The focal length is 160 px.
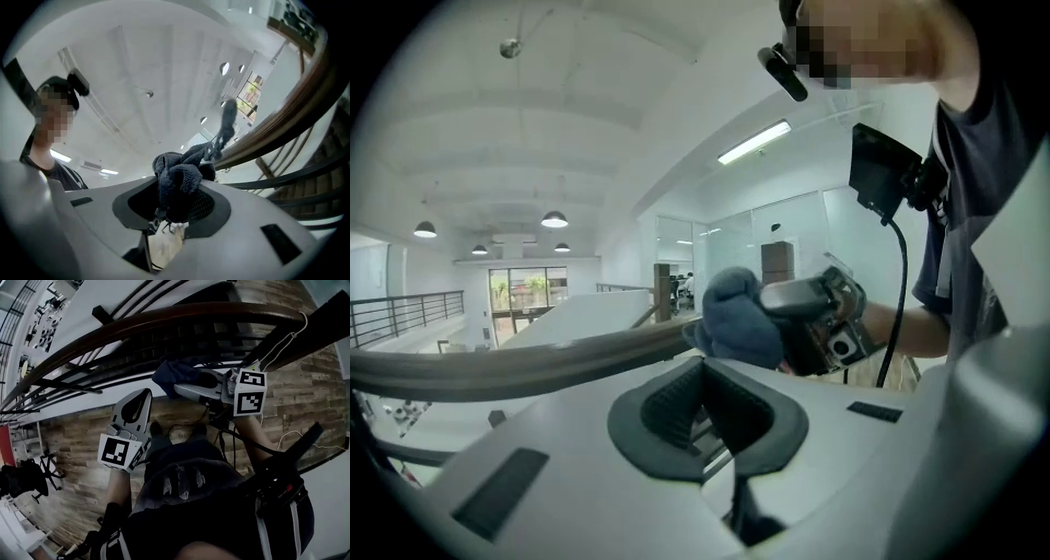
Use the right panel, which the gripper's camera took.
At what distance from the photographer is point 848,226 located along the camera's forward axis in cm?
180.0

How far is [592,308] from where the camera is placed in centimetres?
140.3

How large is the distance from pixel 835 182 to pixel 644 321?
3.152m

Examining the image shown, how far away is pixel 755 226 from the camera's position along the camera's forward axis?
2.826m

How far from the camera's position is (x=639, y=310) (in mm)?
1707

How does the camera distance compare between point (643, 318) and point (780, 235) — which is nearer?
point (780, 235)

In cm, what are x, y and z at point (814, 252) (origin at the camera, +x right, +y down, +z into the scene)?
(168.9, -38.4, 218.9)

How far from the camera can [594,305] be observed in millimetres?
1419

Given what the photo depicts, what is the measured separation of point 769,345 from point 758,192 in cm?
316.3

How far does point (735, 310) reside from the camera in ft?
0.432

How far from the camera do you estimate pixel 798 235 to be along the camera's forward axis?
2336mm

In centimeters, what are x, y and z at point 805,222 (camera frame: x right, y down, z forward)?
(159.2, -86.3, 222.2)

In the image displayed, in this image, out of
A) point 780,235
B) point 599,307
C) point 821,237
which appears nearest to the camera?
point 780,235

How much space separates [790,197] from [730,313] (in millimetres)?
2915

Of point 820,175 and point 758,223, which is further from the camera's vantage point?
point 758,223

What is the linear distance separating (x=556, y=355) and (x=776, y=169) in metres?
3.315

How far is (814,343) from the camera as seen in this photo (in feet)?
0.492

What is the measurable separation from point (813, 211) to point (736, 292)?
9.093ft

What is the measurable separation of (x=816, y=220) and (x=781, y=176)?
948 millimetres

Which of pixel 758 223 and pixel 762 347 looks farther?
pixel 758 223

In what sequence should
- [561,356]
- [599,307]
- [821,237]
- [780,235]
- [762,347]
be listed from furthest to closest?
[821,237] → [599,307] → [780,235] → [561,356] → [762,347]

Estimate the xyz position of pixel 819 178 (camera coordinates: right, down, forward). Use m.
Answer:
(1.757, -1.504, 1.953)

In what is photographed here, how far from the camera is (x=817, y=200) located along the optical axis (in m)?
2.040
